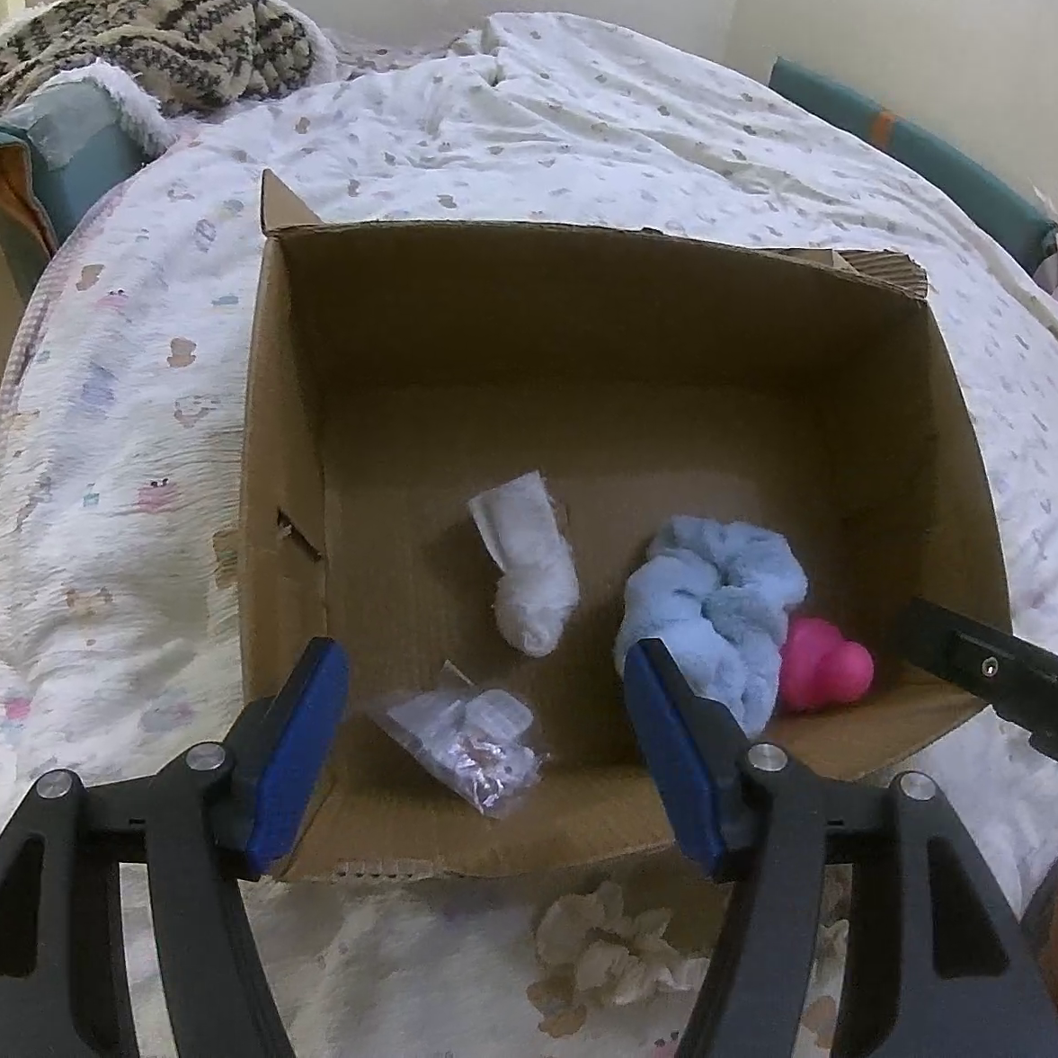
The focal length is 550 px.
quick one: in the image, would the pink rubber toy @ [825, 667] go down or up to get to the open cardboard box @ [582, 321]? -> Up
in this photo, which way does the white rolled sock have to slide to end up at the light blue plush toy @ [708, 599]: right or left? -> Right
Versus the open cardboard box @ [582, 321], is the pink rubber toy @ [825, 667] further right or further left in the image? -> Right
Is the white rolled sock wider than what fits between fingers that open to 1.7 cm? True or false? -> True
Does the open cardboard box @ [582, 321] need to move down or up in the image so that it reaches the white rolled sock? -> Down
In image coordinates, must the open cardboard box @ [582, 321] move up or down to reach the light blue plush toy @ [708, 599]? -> Down
